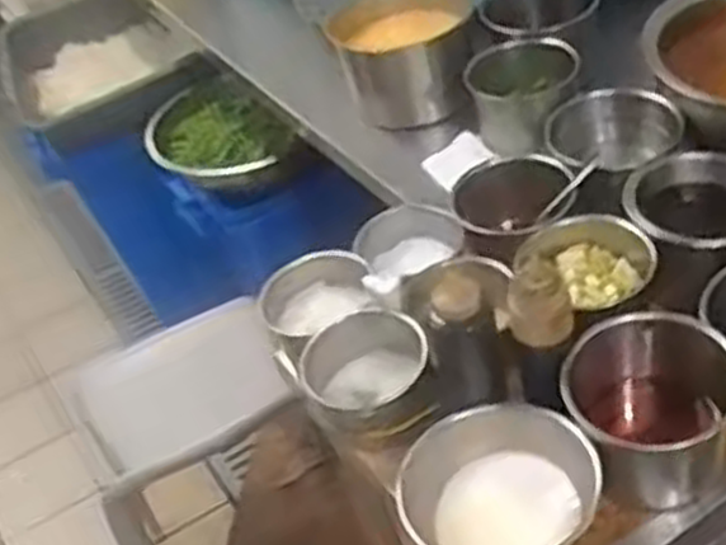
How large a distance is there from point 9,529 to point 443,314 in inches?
58.90

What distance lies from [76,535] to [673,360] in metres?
1.433

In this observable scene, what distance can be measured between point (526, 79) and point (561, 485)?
548mm

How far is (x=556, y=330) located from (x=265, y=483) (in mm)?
1260

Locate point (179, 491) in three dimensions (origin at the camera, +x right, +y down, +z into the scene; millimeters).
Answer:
(-343, 418, 1957)

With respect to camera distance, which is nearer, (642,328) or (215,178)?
(642,328)

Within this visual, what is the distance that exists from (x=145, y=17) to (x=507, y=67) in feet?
3.284

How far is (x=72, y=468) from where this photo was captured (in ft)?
6.656

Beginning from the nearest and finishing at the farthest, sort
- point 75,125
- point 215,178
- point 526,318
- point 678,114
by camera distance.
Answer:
point 526,318 < point 678,114 < point 215,178 < point 75,125

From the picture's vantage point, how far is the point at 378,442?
0.960 m

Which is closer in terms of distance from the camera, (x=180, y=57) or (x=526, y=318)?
(x=526, y=318)

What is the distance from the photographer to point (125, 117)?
1.900 m

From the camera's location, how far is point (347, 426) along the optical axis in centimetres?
95.7

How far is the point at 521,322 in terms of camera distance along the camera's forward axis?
87.7 centimetres

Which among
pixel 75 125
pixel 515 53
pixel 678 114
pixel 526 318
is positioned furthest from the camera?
pixel 75 125

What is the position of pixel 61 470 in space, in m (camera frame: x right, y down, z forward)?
(-0.579, 0.389, 2.040)

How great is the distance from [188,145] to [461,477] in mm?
1065

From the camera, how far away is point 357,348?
1.036 meters

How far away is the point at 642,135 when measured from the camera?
1.138 meters

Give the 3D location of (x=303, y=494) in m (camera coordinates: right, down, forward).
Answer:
(-0.106, 0.418, 1.890)

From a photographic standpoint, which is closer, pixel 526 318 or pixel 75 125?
pixel 526 318

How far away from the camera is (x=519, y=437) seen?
0.890 m

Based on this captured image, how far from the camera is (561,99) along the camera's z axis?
1.177 meters
